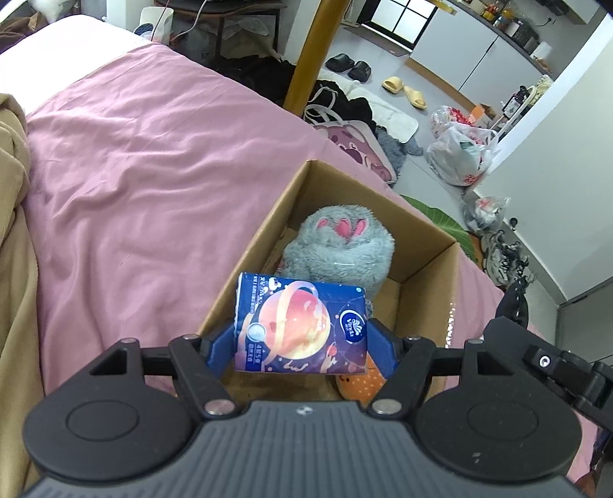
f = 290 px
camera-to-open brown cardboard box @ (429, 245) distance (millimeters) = 237
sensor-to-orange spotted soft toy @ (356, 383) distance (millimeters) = 198
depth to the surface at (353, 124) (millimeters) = 967
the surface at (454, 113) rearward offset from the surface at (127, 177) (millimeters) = 974
